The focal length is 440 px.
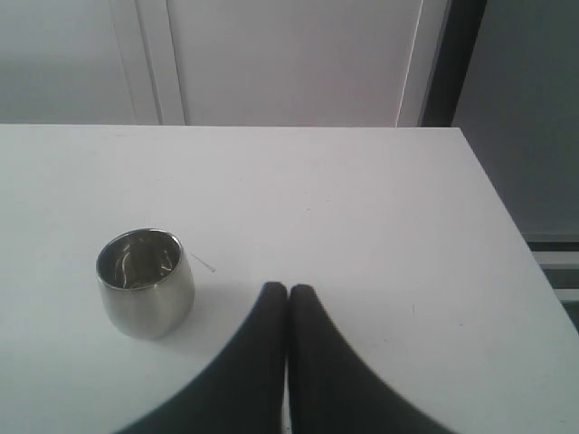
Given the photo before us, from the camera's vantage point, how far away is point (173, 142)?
2.169 feet

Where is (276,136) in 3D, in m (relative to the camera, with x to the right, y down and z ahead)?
(-0.018, -0.094, 0.676)

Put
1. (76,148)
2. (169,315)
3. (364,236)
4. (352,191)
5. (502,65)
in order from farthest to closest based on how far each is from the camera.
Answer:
(502,65), (76,148), (352,191), (364,236), (169,315)

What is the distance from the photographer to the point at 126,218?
52.8 cm

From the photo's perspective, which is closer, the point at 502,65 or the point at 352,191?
the point at 352,191

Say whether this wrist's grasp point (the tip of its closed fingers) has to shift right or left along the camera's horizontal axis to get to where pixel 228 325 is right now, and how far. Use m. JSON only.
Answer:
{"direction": "left", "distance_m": 0.055}

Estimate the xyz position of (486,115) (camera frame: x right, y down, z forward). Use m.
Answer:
(0.455, -0.192, 1.033)

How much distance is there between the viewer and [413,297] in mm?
441

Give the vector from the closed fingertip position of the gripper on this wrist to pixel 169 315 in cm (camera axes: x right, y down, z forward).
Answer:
(-9.9, 6.6, 25.7)

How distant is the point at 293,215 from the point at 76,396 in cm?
28.4

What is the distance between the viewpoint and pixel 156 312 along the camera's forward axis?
1.202 feet

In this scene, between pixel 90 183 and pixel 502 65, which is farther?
pixel 502 65

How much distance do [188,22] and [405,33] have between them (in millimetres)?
484

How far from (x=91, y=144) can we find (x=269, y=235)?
324 millimetres

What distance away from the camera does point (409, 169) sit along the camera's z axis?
0.613m

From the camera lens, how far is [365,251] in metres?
0.490

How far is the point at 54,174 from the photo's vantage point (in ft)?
1.949

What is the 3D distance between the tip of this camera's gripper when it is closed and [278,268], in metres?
0.352

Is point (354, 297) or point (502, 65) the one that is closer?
point (354, 297)

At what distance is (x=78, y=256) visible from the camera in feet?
1.573

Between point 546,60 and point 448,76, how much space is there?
19.7 cm

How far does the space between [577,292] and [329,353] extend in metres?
1.477

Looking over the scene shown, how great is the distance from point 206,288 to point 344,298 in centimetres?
13.7

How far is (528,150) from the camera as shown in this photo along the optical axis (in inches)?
42.89

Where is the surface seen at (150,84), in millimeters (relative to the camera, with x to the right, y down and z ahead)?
(-342, -284, 1114)

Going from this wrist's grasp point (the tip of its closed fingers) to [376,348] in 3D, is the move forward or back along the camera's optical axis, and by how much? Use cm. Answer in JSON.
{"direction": "forward", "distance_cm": 27.7}

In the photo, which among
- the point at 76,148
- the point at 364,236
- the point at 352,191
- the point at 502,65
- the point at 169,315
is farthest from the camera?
the point at 502,65
